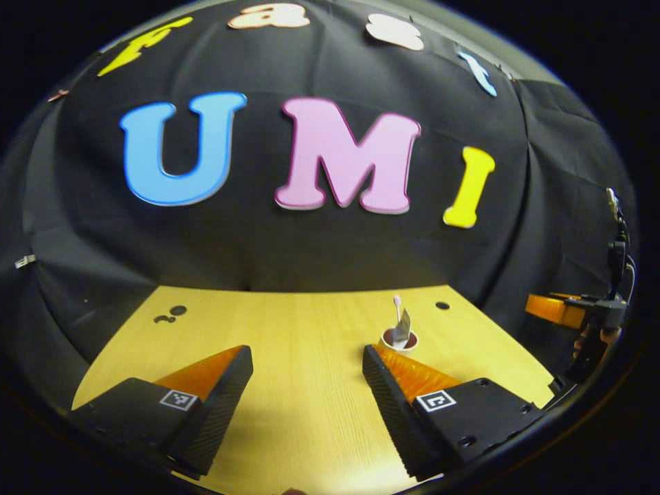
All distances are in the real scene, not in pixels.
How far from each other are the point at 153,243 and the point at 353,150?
0.546 m

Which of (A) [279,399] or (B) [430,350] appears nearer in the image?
(A) [279,399]

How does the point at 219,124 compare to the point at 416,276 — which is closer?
the point at 219,124

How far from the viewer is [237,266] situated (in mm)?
518

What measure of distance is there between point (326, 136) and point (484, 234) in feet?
1.971

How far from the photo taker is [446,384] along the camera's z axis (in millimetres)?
81

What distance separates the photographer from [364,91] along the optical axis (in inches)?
13.84

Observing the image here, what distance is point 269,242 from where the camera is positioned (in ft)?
1.624

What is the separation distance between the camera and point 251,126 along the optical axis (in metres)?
0.353

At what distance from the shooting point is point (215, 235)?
46.0 centimetres

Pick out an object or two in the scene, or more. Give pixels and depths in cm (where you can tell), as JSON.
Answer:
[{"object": "toothpaste", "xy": [402, 328]}, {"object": "pale wooden tabletop", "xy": [296, 323], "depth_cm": 46.1}]

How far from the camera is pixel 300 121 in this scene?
367mm

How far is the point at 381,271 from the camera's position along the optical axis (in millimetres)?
602

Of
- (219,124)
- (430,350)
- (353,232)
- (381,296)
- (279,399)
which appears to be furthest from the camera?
(381,296)

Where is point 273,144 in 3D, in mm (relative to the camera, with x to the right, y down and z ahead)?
(-107, -234, 381)

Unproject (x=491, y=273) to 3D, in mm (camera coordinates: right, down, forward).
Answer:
(667, 115, 721)

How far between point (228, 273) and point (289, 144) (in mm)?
388

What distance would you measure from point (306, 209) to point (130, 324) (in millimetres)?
522
